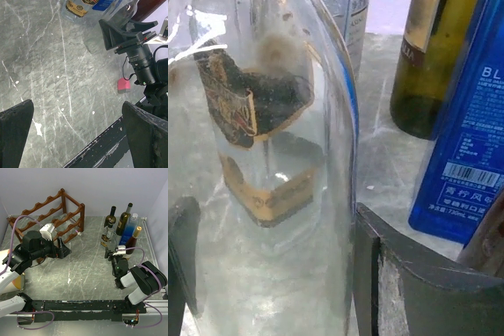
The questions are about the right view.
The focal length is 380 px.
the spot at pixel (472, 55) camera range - 19.6 cm
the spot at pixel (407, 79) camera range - 34.3 cm
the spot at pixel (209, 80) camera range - 7.6 cm
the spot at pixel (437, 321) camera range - 6.6 cm
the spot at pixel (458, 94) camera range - 21.3 cm
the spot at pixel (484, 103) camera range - 20.9 cm
